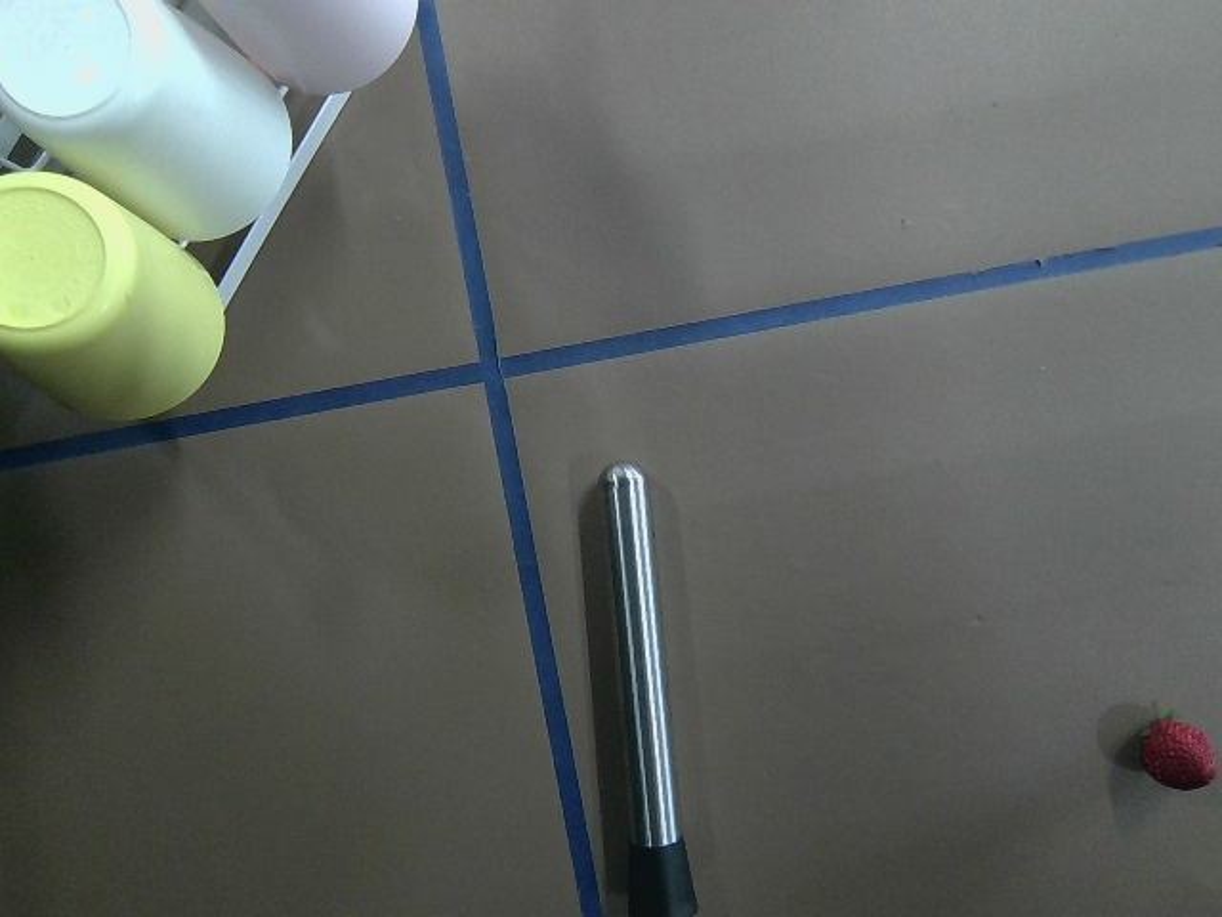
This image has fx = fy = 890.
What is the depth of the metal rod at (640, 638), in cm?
40.2
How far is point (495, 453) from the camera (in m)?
0.42
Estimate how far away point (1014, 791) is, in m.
0.42
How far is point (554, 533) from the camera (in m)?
0.42
